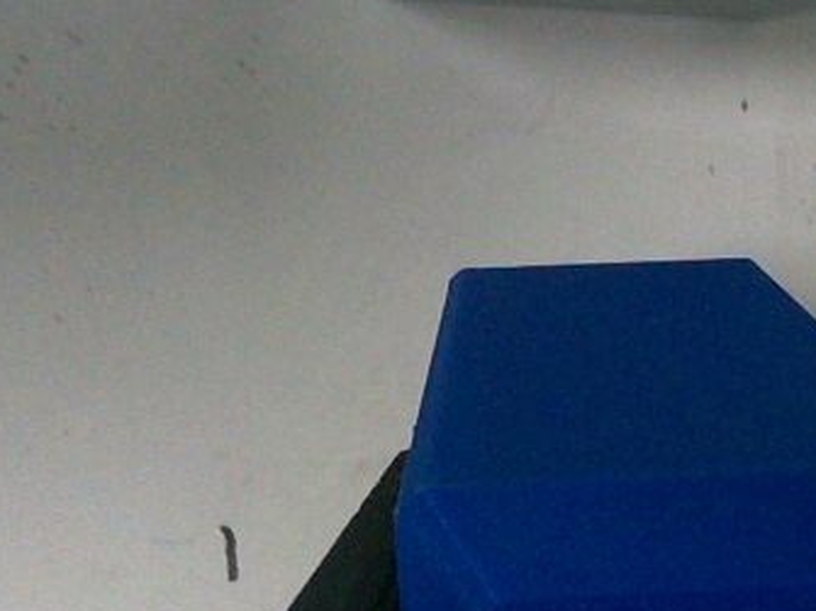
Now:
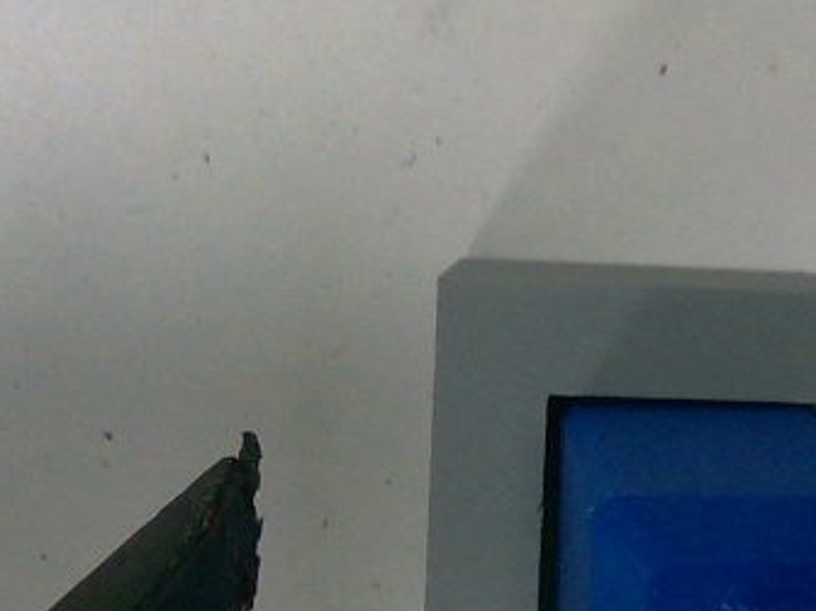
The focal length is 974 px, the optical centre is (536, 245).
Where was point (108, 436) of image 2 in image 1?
out of view
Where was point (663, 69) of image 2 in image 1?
out of view
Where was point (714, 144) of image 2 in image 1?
out of view
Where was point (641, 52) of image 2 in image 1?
out of view
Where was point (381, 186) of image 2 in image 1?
out of view
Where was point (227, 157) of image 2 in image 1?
out of view
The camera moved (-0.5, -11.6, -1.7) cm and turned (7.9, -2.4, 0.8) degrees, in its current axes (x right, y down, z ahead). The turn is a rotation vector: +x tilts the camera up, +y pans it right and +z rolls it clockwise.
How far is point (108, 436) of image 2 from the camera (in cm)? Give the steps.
In image 1: out of view, so can't triangulate
Depth ≈ 24.1 cm
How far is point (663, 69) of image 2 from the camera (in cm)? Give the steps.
In image 1: out of view, so can't triangulate
Depth ≈ 24.4 cm
